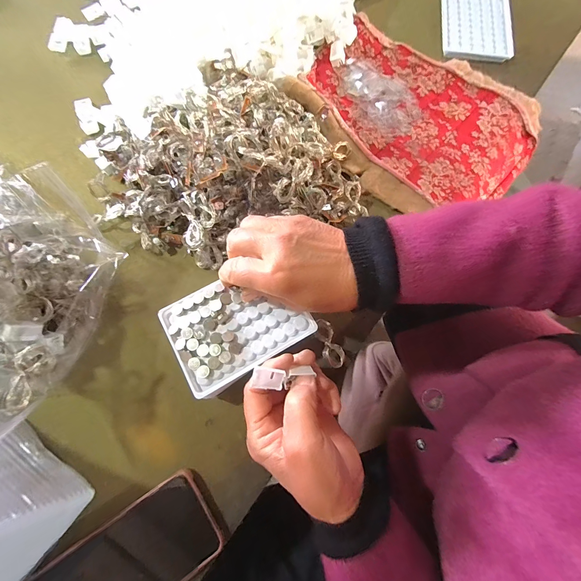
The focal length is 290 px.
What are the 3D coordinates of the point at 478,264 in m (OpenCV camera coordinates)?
(0.137, -0.019, 0.212)

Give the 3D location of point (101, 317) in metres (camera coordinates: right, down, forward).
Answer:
(-0.206, 0.029, 0.317)

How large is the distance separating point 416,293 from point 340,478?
0.150m

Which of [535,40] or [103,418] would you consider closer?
[103,418]

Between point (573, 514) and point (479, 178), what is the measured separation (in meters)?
0.338

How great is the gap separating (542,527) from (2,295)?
0.429m

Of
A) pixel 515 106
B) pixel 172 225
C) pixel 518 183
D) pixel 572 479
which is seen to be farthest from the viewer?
pixel 518 183

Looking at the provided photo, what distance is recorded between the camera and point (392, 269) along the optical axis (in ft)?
0.711

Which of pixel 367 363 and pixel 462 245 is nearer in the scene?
pixel 462 245

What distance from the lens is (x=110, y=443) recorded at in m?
0.292

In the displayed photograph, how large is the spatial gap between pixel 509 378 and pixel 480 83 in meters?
0.381

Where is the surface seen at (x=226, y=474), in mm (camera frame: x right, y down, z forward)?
(-62, 179, 284)

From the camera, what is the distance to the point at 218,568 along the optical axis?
35.7 centimetres

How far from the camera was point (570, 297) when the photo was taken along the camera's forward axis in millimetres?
233

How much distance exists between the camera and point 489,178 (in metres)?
0.369

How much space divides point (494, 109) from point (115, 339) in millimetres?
544

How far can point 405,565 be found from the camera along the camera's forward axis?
0.232m

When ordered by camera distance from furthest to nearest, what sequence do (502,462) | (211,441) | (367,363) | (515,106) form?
(367,363) → (515,106) → (211,441) → (502,462)

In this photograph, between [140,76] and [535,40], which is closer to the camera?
[140,76]

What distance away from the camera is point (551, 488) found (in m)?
0.193

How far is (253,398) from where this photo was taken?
0.249m

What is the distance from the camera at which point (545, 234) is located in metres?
0.209

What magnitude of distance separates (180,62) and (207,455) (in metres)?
0.456
